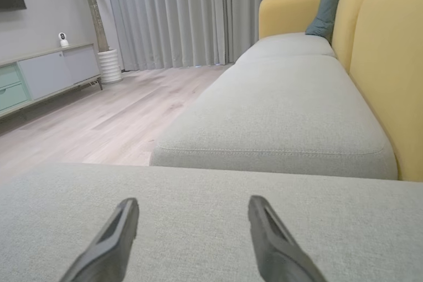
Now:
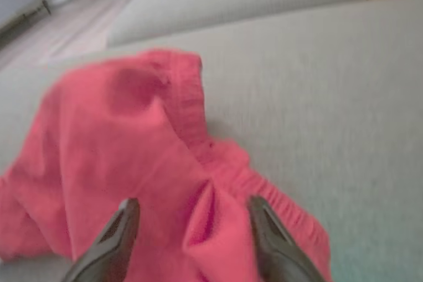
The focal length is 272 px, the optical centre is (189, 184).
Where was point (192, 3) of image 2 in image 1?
[237, 135]
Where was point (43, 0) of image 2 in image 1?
[98, 77]
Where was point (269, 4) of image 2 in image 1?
[306, 152]
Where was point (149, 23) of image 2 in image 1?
[195, 144]
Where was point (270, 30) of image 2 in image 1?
[313, 206]
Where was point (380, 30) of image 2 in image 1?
[419, 239]
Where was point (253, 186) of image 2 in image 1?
out of view
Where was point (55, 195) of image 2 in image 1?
out of view
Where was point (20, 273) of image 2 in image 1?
out of view
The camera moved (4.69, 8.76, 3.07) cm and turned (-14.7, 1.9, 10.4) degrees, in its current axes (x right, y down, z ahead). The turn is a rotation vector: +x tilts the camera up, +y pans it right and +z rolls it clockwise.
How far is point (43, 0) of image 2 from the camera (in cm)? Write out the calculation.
Same point in image 1: (98, 77)
Lens distortion: too large to triangulate
Depth ≈ 264.5 cm
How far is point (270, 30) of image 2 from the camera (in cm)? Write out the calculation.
Same point in image 1: (313, 206)
Lens distortion: small
Corrected for the turn = (313, 206) rotated by (14.7, -1.9, -10.4) degrees = (301, 114)
Parallax in y = 114 - 30 = 84 px
Pixels from centre = 114 - 184 = -70 px
Depth = (focal length × move down - pixels from centre × move ahead) / parallax = (272 × 8.76 - (-70) × 3.07) / 84 = (2382.72 - (-214.9)) / 84 = 2597.62 / 84 = 30.9 cm
